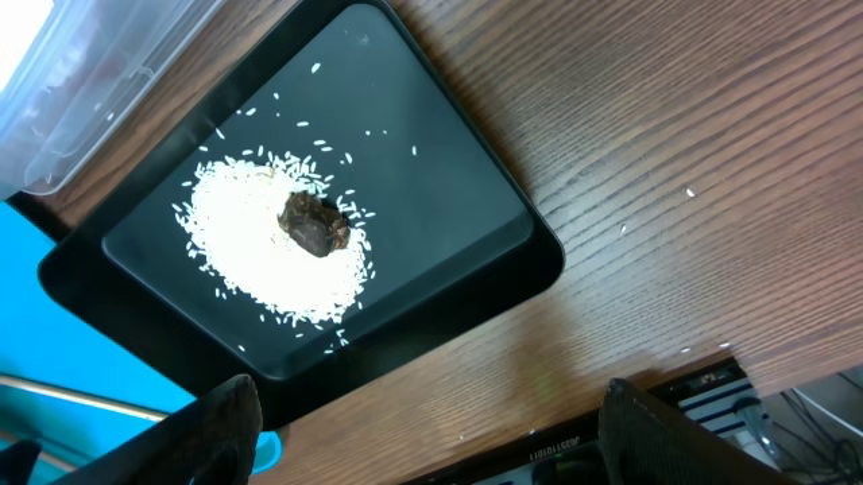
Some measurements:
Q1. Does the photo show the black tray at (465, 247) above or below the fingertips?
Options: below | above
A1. above

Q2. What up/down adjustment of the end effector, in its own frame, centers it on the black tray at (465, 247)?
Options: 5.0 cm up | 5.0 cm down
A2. 5.0 cm down

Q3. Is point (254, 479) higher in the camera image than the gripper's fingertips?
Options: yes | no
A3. no

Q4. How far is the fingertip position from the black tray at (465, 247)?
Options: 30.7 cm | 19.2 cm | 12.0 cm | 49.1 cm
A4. 19.2 cm

